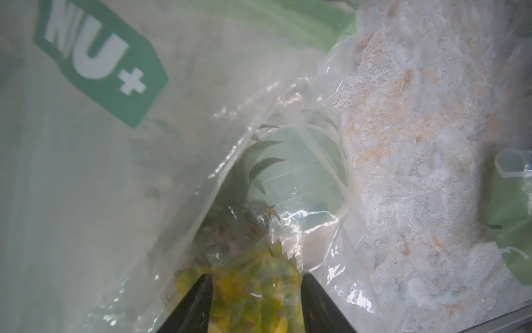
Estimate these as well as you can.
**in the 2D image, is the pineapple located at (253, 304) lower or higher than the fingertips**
lower

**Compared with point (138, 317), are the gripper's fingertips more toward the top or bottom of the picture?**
top

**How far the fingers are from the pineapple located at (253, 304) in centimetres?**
around 1.4 cm

